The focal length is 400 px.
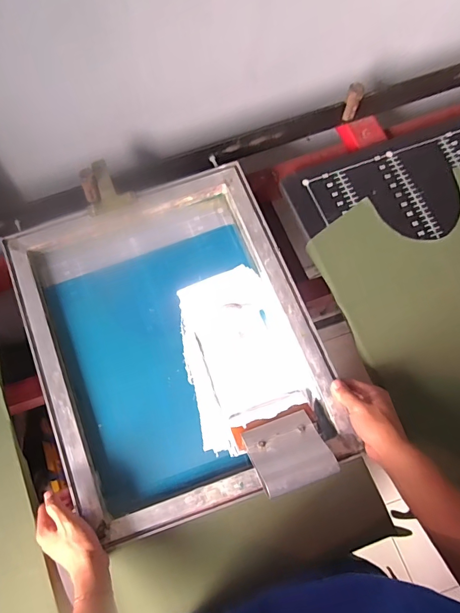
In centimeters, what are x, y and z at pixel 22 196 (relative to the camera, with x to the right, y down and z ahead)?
(-39.7, -20.2, 75.3)

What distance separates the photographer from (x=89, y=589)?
0.39 metres

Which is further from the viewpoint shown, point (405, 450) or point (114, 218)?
point (114, 218)

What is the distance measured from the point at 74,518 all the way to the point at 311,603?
0.947ft

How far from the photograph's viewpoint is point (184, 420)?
0.57 metres

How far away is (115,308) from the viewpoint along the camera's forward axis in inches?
25.09

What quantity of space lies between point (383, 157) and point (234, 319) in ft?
1.30

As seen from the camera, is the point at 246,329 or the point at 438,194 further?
the point at 438,194

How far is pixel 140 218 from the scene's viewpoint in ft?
2.24

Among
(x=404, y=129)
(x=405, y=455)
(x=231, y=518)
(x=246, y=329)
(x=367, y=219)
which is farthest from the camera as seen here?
(x=404, y=129)

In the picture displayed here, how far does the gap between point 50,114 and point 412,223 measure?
62.3cm

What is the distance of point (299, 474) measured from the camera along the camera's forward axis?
20.06 inches

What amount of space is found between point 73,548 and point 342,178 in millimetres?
718

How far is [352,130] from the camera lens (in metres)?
0.82

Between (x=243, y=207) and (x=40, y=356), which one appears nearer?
(x=40, y=356)

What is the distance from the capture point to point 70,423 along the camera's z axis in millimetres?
530

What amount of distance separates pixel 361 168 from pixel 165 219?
1.157ft

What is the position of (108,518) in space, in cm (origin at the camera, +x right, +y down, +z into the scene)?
(-16.8, 29.2, 48.8)

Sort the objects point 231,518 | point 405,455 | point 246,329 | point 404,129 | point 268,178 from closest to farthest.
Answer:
1. point 405,455
2. point 231,518
3. point 246,329
4. point 268,178
5. point 404,129

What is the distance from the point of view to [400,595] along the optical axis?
0.34 metres

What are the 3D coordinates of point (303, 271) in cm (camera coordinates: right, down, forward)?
(13.3, -5.7, 81.5)

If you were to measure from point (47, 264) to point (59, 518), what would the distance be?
1.322ft

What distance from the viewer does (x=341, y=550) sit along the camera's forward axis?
0.65 m
